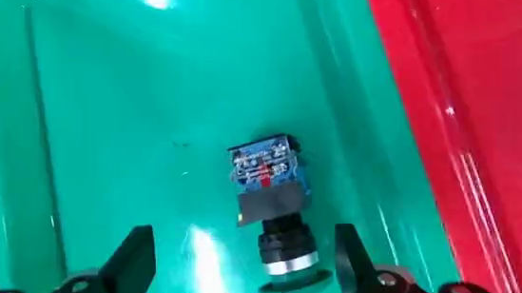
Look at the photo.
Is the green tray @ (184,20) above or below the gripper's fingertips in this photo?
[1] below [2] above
[2]
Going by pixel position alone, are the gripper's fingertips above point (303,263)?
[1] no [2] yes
[2]
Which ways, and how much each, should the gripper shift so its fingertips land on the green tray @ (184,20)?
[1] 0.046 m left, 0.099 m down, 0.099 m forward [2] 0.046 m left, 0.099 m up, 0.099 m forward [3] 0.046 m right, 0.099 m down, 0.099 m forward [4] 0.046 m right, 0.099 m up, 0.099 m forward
[2]
